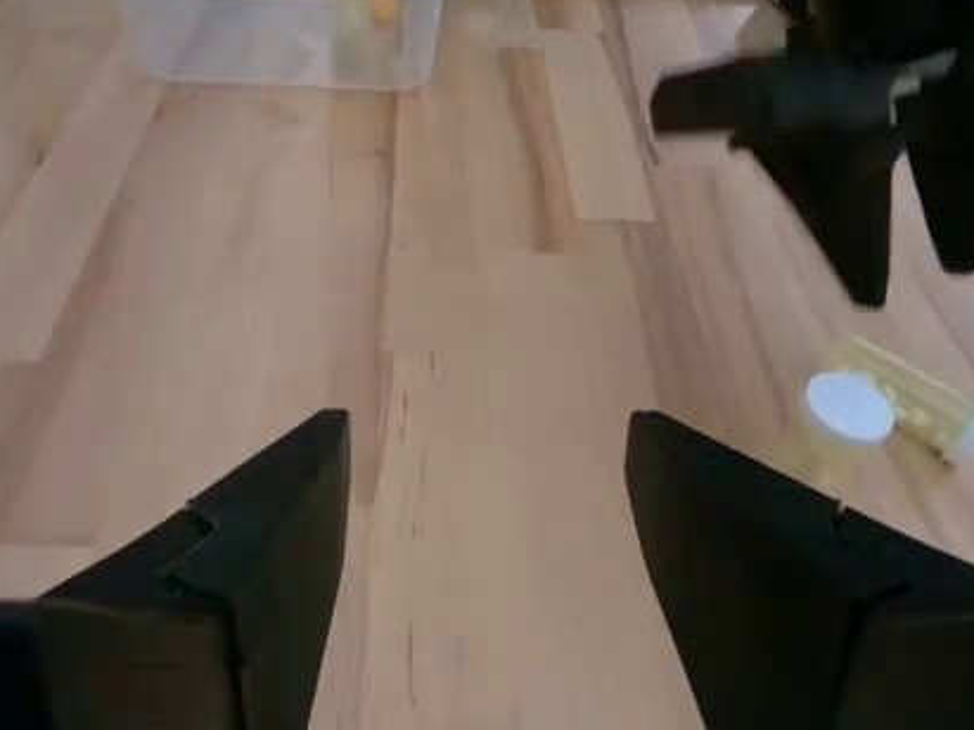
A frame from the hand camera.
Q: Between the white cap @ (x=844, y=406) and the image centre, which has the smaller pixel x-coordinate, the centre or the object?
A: The centre.
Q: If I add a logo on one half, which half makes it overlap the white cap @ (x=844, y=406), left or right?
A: Right.
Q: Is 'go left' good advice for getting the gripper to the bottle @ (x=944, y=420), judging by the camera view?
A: No.
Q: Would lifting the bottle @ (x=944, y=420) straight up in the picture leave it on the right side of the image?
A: Yes.
